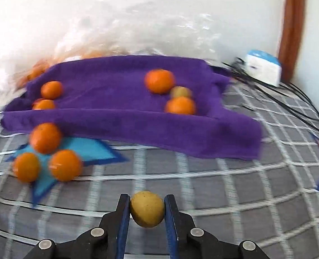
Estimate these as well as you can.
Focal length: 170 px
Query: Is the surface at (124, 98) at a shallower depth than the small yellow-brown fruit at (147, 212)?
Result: nope
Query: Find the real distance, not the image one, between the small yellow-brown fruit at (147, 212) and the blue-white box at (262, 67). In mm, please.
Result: 402 mm or so.
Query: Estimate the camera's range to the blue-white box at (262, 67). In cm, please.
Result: The depth is 33.6 cm.
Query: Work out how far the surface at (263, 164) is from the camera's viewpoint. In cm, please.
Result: It's 16.2 cm away.
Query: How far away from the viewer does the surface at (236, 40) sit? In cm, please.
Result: 44.2 cm or so.
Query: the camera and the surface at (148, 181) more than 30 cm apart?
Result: nope
